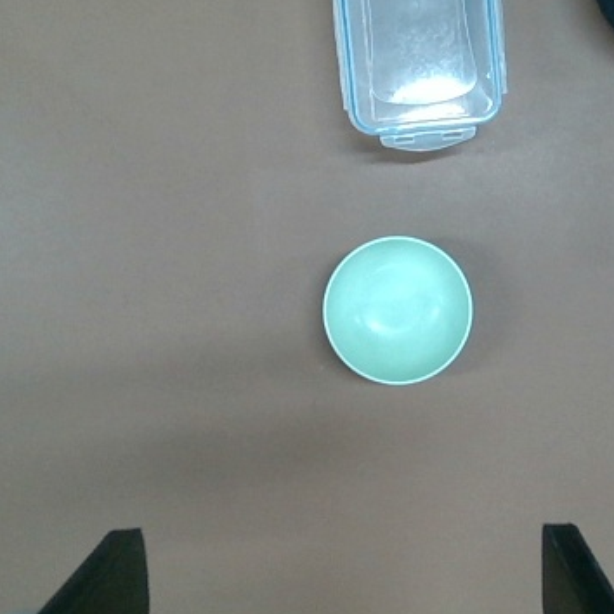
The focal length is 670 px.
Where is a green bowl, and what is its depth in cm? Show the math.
Location: (398, 304)
Edges: (323, 310), (472, 310)
Span in pixels = 472 - 323 = 149 px
Physical span ≈ 14.0 cm
Distance from the camera = focal length * physical span / span in pixels = 670 * 14.0 / 149 = 63.0 cm
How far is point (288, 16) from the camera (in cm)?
63.3
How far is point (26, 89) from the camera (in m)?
0.644
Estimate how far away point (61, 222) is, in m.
0.655
